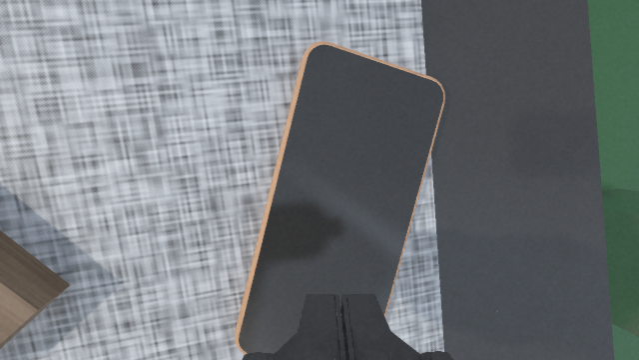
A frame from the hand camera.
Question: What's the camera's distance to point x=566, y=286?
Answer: Estimated at 20 centimeters.

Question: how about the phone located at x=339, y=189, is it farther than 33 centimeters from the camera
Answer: no

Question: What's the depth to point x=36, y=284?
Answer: About 13 centimeters from the camera.

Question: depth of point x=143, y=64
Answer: 14 centimeters or so.

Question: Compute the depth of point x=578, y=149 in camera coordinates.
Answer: Depth: 19 centimeters.

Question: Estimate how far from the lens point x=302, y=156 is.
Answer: About 15 centimeters.

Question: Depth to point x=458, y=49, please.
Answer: That's 17 centimeters.

